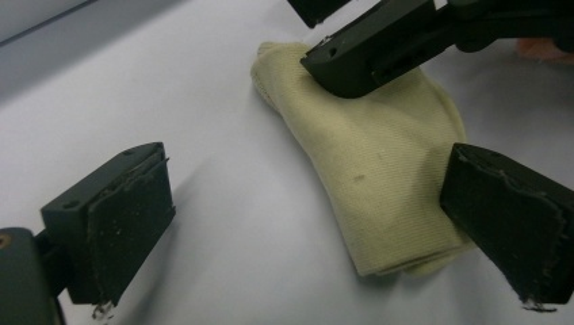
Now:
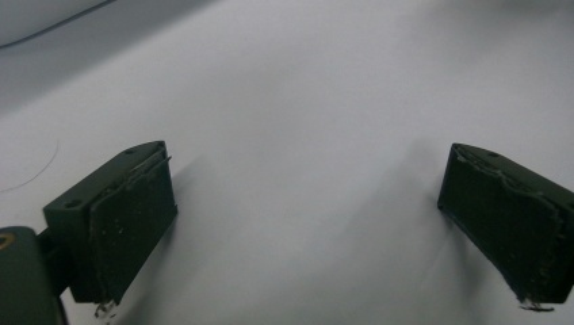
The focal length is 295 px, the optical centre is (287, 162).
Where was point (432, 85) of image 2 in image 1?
[208, 234]
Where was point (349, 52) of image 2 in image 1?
hidden
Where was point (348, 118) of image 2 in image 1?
hidden
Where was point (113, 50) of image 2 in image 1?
out of view
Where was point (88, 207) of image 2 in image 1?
on the gripper
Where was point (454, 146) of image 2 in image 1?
on the gripper
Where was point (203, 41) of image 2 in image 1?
out of view
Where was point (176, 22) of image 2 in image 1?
out of view
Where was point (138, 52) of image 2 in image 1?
out of view
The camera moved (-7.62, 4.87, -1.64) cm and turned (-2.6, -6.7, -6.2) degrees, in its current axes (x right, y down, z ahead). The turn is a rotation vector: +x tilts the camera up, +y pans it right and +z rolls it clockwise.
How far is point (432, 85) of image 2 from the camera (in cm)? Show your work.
Match in image 1: (208, 234)
Lens distortion: small
With the camera's turn undone = (208, 234) rotated by (2.6, 6.7, 6.2) degrees = (238, 212)
Shift in x = 238 - 432 = -194 px
Pixels from centre = 238 - 287 = -49 px
Depth = (focal length * move right - pixels from centre * move ahead) / shift = (295 * (-7.62) - (-49) * (-1.64)) / (-194) = (-2247.9 - 80.36) / (-194) = -2328.26 / (-194) = 12.0 cm
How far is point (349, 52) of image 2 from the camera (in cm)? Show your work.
Match in image 1: hidden, so can't triangulate
Depth ~ 12.5 cm
